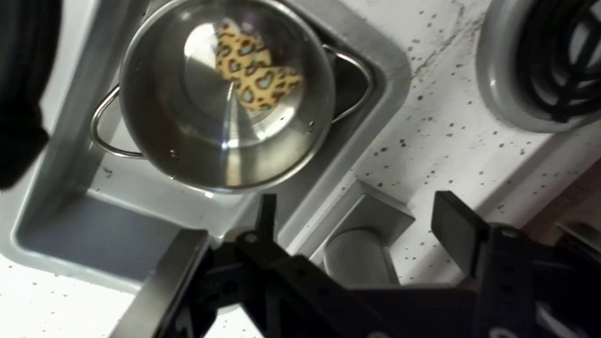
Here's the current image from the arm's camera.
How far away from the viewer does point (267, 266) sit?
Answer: 9.7 cm
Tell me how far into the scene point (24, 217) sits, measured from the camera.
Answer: 22.9 cm
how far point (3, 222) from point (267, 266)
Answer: 22.3 cm
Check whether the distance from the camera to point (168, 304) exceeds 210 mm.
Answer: No
